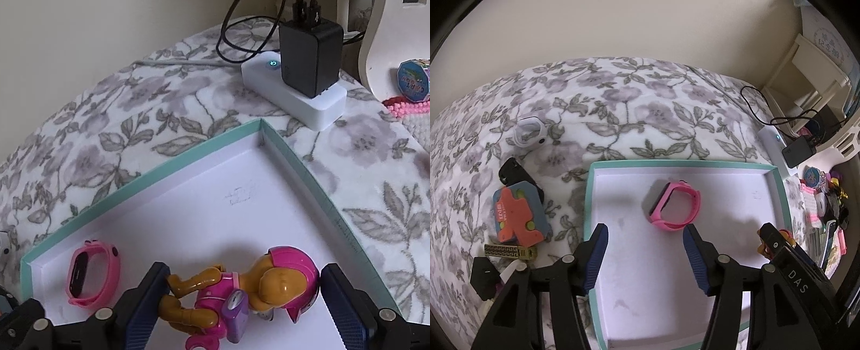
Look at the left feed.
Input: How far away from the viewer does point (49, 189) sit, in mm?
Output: 276 mm
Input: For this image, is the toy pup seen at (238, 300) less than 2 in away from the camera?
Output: No
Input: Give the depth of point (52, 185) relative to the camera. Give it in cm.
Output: 27.8 cm
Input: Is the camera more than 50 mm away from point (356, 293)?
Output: Yes
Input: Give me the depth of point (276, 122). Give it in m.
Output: 0.231 m
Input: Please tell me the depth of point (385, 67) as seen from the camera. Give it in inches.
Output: 9.0 in
